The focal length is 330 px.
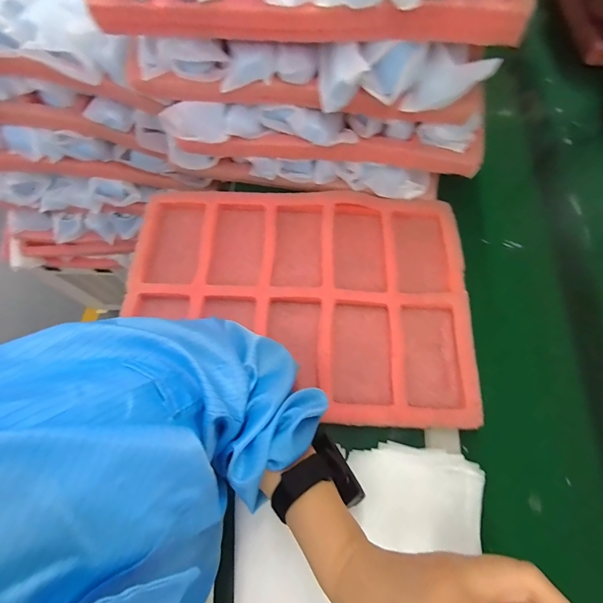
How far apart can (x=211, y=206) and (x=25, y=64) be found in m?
0.303

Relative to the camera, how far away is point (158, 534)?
182 millimetres

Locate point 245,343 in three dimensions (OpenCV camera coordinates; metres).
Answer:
(-0.059, 0.044, 0.345)

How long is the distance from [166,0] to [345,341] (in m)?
0.423

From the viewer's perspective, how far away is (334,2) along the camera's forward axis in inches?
11.82

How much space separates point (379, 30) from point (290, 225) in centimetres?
24.4

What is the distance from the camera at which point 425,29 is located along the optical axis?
0.321 metres

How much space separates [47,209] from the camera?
640 millimetres

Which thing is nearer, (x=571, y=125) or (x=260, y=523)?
(x=260, y=523)

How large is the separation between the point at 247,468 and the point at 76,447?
15.2cm

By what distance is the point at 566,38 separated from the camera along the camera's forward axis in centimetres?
70.2

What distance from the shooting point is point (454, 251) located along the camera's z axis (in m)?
0.483

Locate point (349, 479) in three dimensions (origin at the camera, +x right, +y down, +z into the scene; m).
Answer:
(0.048, 0.178, 0.330)

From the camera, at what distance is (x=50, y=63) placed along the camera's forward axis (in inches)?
17.30

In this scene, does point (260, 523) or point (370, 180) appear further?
point (370, 180)

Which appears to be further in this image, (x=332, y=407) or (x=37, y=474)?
(x=332, y=407)

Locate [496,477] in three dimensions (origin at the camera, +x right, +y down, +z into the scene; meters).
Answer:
(0.247, 0.224, 0.418)

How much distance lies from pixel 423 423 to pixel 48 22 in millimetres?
694

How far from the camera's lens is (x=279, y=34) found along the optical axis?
0.345 m

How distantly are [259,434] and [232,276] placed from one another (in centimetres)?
24.2

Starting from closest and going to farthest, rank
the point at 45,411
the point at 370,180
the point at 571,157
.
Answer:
the point at 45,411 → the point at 370,180 → the point at 571,157

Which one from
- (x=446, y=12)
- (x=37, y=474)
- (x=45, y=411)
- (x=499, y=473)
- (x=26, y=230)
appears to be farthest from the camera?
(x=26, y=230)

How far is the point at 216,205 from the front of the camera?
50.6 centimetres
